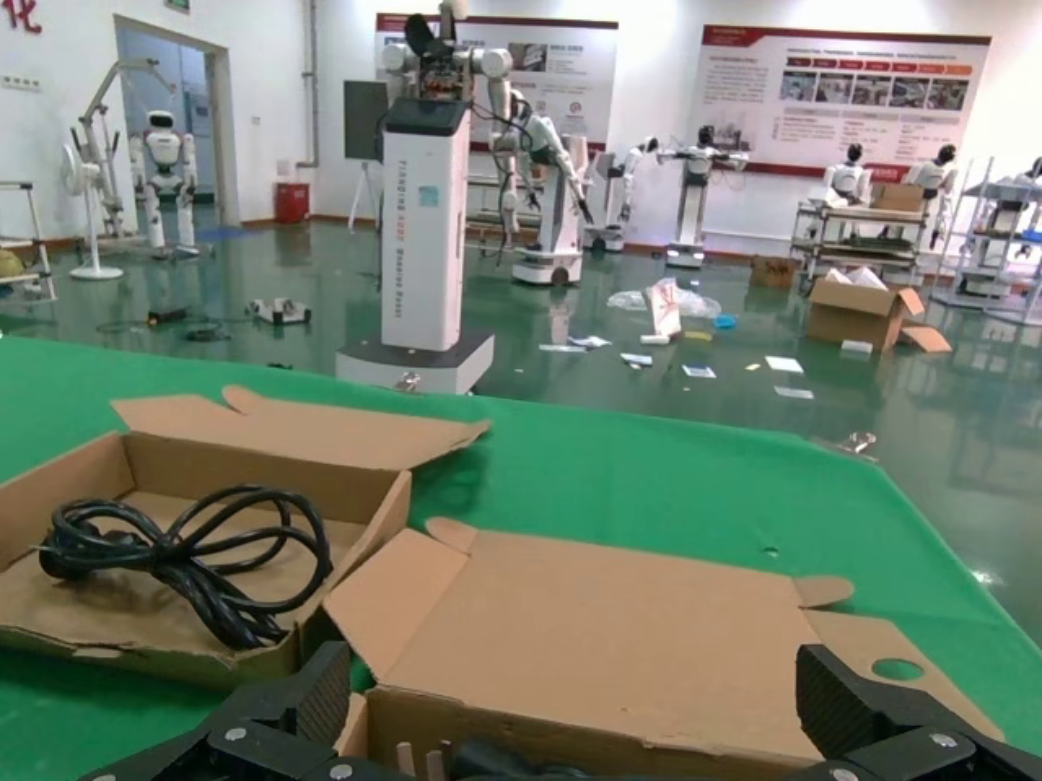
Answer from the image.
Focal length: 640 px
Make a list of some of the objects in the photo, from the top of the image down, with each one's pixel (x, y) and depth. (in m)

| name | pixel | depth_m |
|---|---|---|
| white humanoid robot | [173, 153] | 5.361 |
| white standing fan | [78, 176] | 4.876 |
| white humanoid robot | [936, 176] | 5.658 |
| white humanoid robot | [847, 183] | 6.010 |
| open brown cardboard box | [894, 197] | 5.873 |
| red box | [292, 200] | 6.901 |
| white humanoid robot | [611, 236] | 6.739 |
| white humanoid robot | [686, 249] | 6.667 |
| metal rack | [811, 253] | 5.948 |
| white humanoid robot | [556, 257] | 5.301 |
| metal rack | [984, 277] | 5.570 |
| metal rack | [39, 282] | 4.151 |
| clear plastic bag | [692, 305] | 4.910 |
| open brown cardboard box | [839, 313] | 4.317 |
| open brown cardboard box | [354, 464] | 0.498 |
| coiled black power cable | [85, 537] | 0.397 |
| open brown cardboard box | [595, 659] | 0.336 |

